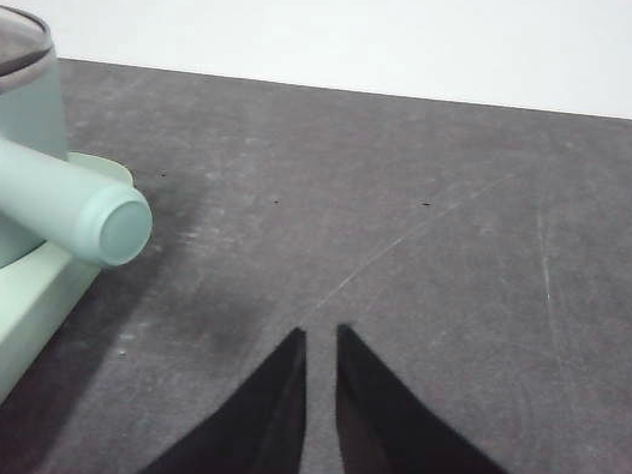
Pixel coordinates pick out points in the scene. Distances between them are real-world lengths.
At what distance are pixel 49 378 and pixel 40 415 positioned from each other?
0.022 m

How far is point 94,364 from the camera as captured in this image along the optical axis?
0.933 ft

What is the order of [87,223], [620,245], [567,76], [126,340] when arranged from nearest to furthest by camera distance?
[87,223], [126,340], [620,245], [567,76]

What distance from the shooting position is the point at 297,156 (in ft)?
1.710

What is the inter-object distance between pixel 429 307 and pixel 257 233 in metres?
0.137

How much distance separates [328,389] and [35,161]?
0.174 m

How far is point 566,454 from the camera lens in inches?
10.31

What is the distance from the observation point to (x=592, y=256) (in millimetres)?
410

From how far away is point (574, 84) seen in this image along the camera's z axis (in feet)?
2.205

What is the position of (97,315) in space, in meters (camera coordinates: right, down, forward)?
(-0.125, 0.045, 0.315)

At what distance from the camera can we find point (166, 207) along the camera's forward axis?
0.422m

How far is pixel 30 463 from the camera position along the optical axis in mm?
235

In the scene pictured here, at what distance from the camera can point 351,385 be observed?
95mm

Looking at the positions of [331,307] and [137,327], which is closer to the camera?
[137,327]

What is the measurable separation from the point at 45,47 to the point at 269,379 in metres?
0.231

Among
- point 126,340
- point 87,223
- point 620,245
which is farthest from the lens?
point 620,245

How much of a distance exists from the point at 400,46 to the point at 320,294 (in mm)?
440

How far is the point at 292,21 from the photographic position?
67.2cm

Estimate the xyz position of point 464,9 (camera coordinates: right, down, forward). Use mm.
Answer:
(178, -274, 642)

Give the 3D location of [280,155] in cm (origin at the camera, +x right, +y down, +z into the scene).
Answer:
(-3.4, -7.9, 52.1)

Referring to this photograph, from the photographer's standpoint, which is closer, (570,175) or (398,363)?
(398,363)

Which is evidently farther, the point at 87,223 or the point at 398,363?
the point at 398,363

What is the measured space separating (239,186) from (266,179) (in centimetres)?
2.7
